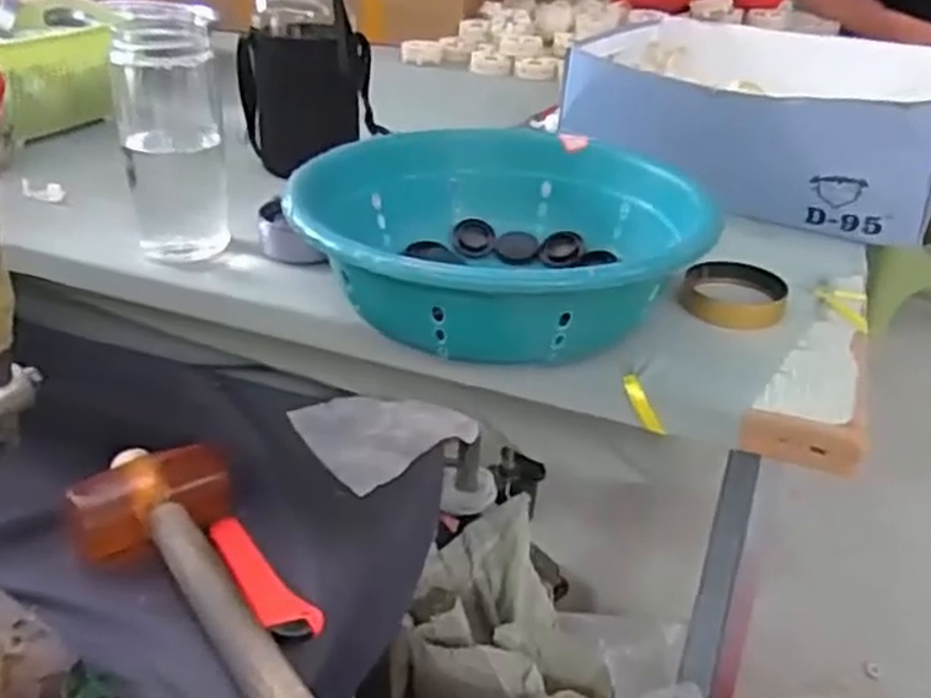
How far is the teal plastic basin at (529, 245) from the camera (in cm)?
54.9
